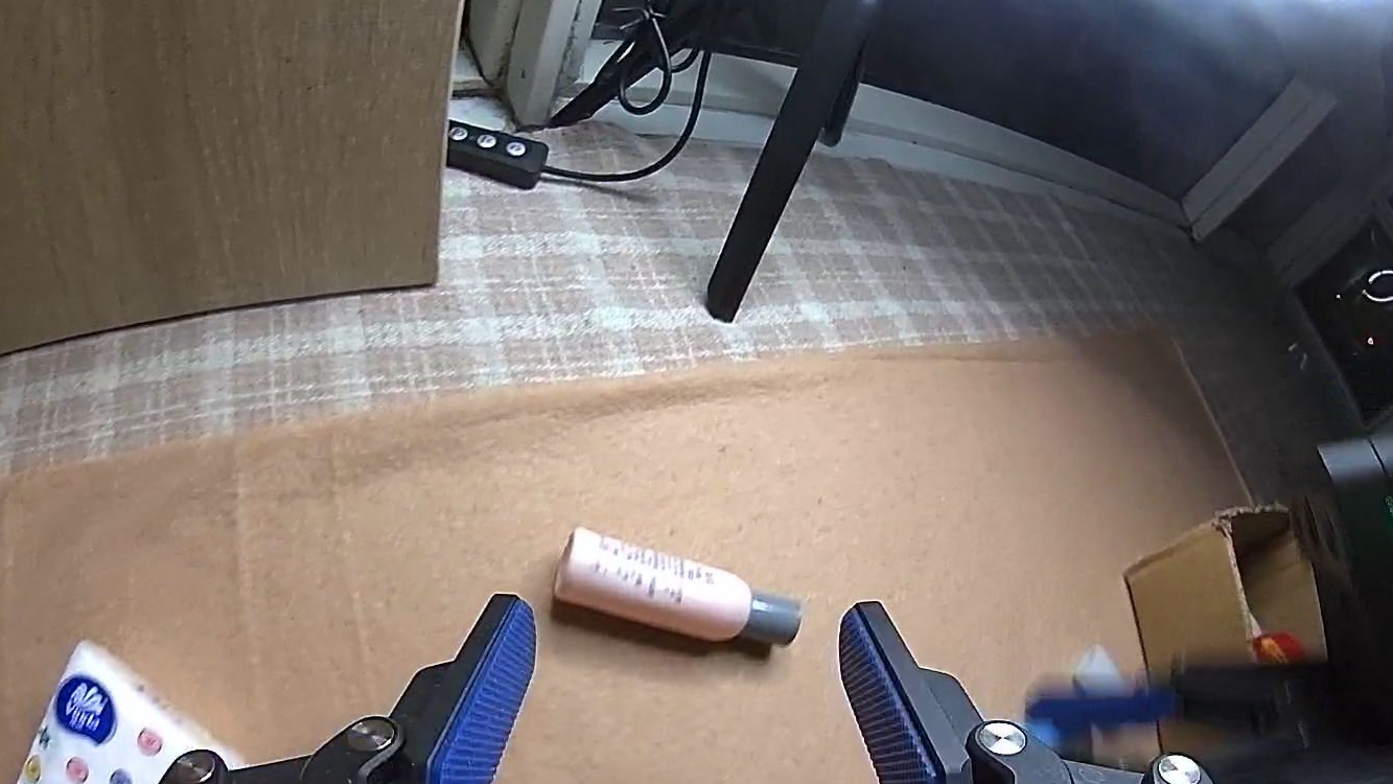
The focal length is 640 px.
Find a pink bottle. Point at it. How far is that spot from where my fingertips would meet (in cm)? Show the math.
Where the fingertips would meet: pixel (680, 595), depth ~ 13.1 cm
Pink bottle: pixel (659, 592), depth ~ 18.2 cm
Forward = object depth - fingertip depth = 18.2 - 13.1 = 5.1 cm
Right of the fingertips ~ -0.6 cm
Down from the fingertips ~ 1.3 cm
Straight-line distance = sqrt(forward**2 + right**2 + down**2) = sqrt(5.1**2 + (-0.6)**2 + 1.3**2) = 5.3 cm
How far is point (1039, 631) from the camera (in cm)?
24.1
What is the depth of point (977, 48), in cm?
38.3
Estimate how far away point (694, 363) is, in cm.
25.4
